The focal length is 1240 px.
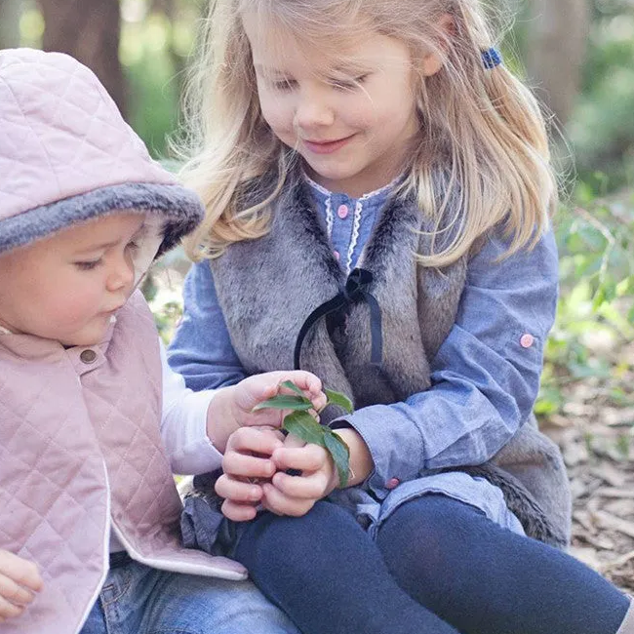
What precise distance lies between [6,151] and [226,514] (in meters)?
0.80

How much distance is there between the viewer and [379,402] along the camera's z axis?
266cm

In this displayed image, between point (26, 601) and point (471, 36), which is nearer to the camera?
point (26, 601)

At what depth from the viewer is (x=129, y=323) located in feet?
8.03

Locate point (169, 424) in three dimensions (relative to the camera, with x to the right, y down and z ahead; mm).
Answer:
(-301, 219, 2509)

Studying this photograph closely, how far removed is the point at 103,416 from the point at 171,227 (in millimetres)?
399

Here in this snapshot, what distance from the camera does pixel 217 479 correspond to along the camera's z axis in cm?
251

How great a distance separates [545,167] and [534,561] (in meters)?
0.89

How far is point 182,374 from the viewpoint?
8.95 feet

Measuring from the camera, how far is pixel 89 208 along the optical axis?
2079mm

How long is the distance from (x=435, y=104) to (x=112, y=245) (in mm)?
839

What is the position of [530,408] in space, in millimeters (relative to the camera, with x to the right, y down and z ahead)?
(454, 195, 2657)

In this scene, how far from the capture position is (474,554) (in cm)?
226

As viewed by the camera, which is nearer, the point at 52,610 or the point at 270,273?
the point at 52,610

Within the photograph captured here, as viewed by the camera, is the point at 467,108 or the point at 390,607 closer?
the point at 390,607

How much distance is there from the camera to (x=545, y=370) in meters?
3.98

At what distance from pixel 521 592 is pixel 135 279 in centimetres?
91

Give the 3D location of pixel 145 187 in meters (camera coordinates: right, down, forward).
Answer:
(-0.30, -0.23, 2.18)

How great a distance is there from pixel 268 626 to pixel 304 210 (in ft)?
2.95

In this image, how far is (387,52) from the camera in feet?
8.26

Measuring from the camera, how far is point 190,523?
8.08ft
